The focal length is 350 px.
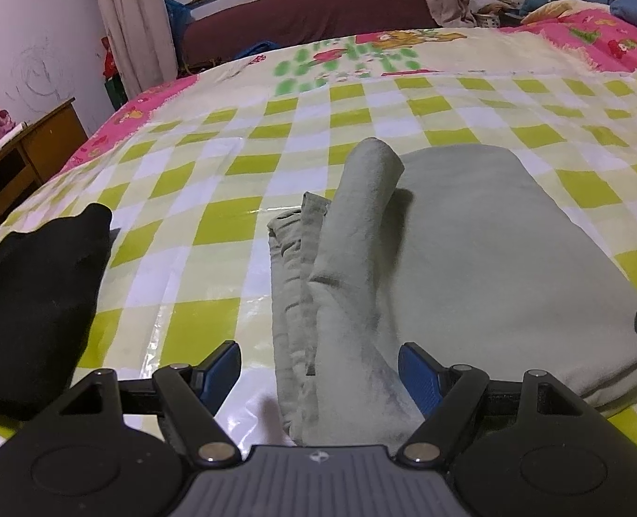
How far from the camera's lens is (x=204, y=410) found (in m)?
0.075

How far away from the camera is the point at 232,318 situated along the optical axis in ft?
0.726

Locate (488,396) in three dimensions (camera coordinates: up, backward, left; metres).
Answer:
(-0.038, -0.085, -0.048)

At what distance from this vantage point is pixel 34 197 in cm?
61.7

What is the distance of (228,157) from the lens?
0.397 m

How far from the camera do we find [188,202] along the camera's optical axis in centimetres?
33.7

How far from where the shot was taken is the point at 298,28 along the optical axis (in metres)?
1.723

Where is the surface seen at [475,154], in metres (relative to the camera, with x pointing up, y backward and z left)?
(0.083, -0.250, -0.125)

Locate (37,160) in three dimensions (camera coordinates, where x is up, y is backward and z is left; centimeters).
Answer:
(39.4, -100.8, 110.8)

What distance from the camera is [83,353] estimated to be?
0.237 metres

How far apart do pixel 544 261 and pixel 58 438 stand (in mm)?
214

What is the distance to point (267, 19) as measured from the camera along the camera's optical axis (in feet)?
5.611

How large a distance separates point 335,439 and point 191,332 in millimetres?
140

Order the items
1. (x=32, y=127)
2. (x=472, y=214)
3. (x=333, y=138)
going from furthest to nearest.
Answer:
(x=32, y=127)
(x=333, y=138)
(x=472, y=214)

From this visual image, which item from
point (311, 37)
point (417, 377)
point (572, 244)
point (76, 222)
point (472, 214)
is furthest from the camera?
point (311, 37)

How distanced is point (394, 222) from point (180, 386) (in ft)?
0.545

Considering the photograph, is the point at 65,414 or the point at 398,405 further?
the point at 398,405

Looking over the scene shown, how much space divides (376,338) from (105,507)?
13.4 centimetres

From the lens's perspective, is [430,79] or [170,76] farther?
[170,76]

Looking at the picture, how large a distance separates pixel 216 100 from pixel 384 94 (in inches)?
14.29

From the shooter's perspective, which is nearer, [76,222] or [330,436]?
[330,436]

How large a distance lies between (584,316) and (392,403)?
10.7 cm

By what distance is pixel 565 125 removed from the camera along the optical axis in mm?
336
